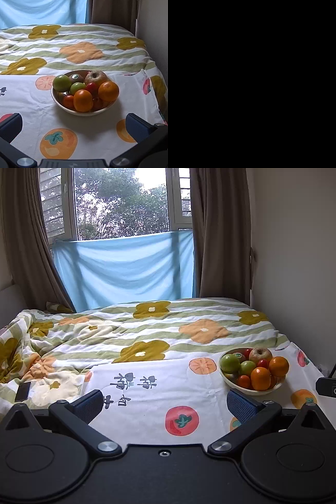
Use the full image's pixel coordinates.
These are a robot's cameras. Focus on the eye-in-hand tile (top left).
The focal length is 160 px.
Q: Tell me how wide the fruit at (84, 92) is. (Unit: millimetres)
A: 50 mm.
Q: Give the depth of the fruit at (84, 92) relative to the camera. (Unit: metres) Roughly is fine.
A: 0.42 m.
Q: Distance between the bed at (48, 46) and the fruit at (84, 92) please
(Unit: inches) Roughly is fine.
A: 32 in.
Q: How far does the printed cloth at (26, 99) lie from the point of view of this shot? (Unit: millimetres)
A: 500 mm.
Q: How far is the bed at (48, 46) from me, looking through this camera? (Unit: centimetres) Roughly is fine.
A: 116 cm.
